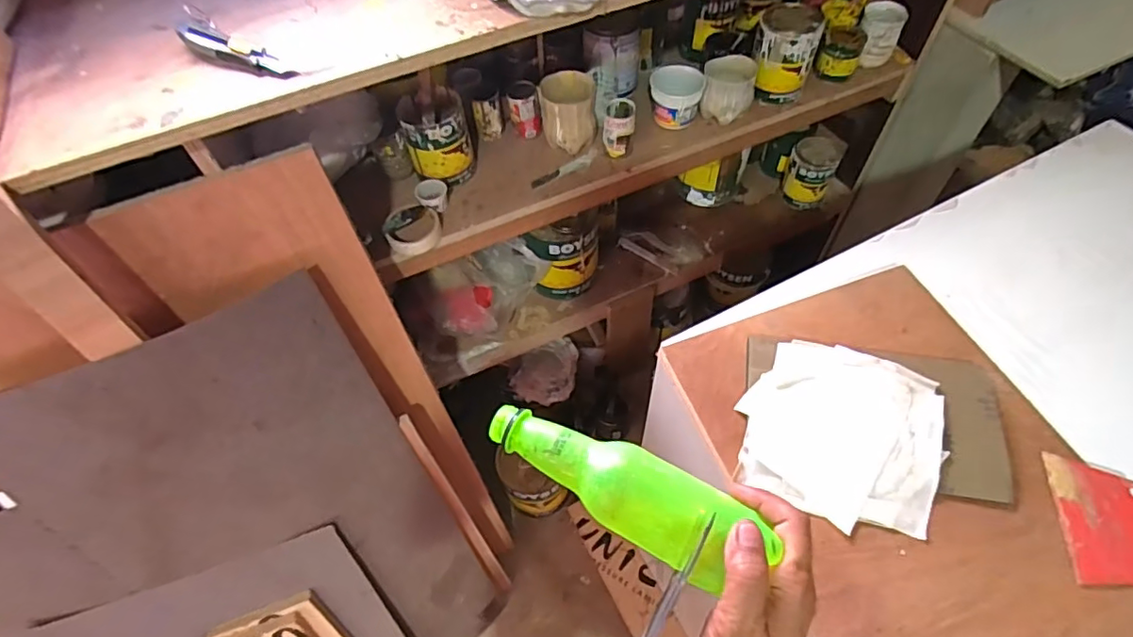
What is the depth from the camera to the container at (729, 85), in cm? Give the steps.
Opposite edges: (728, 55), (728, 124)
True span across the view ≈ 12.1 cm
Span in the image = 124 - 55 = 69 px
Focal length ≈ 560 px
Depth = focal length * true span / span in the image = 560 * 12.1 / 69 = 98.2 cm
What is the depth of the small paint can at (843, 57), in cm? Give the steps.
Opposite edges: (849, 28), (832, 81)
True span across the view ≈ 10.5 cm
Span in the image = sqrt((849 - 832)^2 + (81 - 28)^2) = 56 px
Depth = focal length * true span / span in the image = 560 * 10.5 / 56 = 105.0 cm
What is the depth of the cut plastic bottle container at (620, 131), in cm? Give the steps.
Opposite edges: (621, 97), (616, 158)
True span across the view ≈ 10.4 cm
Span in the image = sqrt((621 - 616)^2 + (158 - 97)^2) = 61 px
Depth = focal length * true span / span in the image = 560 * 10.4 / 61 = 95.5 cm
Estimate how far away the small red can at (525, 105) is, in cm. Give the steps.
Opposite edges: (518, 80), (528, 138)
True span across the view ≈ 10.5 cm
Span in the image = sqrt((528 - 518)^2 + (138 - 80)^2) = 59 px
Depth = focal length * true span / span in the image = 560 * 10.5 / 59 = 99.7 cm
